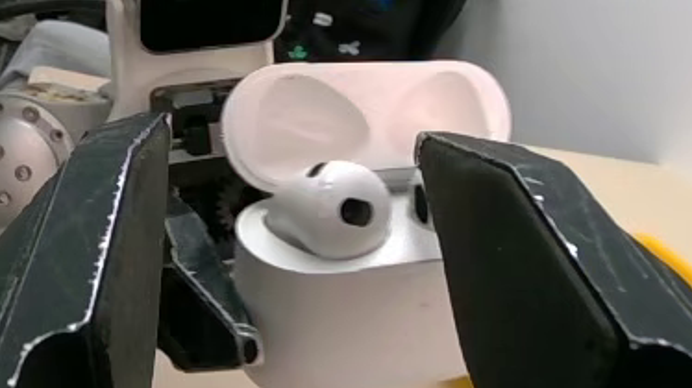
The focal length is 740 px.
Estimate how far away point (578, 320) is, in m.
0.06
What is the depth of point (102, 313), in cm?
5.8
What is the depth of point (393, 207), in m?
0.12
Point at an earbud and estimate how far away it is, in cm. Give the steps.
Position in the image: (330, 211)
Opposite edges: (287, 185), (387, 234)
Size in pixels = √((387 - 287)² + (234 - 185)²) = 111 px
Physical size ≈ 1.7 cm
Distance = focal length · physical size / size in pixels = 740 · 1.7 / 111 = 11.3 cm
